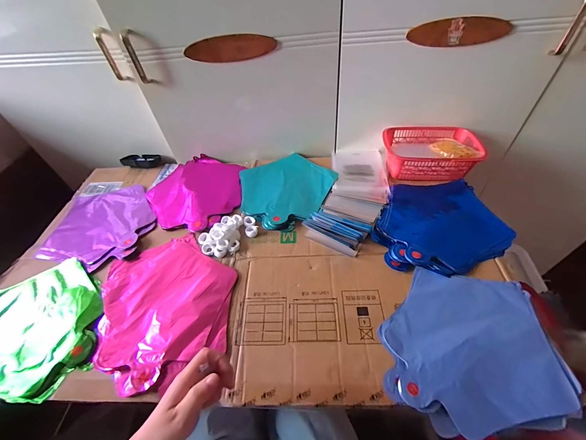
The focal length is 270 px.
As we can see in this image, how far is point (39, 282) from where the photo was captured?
0.54 meters

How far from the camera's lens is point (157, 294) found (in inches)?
19.95

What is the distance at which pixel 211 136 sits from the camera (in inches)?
30.09

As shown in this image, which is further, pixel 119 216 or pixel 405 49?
pixel 119 216

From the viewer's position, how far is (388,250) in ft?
1.74

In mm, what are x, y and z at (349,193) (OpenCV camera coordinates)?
(132, -61, 632)

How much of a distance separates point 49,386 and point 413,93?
0.91 m

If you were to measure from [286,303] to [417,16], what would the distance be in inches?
26.18

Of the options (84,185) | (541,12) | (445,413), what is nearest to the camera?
(445,413)

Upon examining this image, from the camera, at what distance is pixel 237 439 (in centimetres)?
47.6

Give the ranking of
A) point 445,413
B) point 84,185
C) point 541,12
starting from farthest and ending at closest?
1. point 84,185
2. point 541,12
3. point 445,413

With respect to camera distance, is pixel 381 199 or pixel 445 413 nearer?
pixel 445 413

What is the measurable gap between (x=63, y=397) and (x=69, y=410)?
900mm

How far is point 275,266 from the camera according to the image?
0.53 metres

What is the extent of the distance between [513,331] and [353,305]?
0.24 meters

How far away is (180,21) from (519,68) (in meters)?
0.73

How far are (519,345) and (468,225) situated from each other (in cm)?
24.5

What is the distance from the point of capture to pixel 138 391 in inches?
15.62

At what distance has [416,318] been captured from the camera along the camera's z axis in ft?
1.45

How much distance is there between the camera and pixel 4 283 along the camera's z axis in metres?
0.56

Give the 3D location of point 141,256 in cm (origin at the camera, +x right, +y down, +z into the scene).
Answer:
(-31.9, 7.8, 57.3)

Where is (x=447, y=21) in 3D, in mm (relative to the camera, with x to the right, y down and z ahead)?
(302, -389, 533)

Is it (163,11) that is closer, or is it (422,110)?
(163,11)
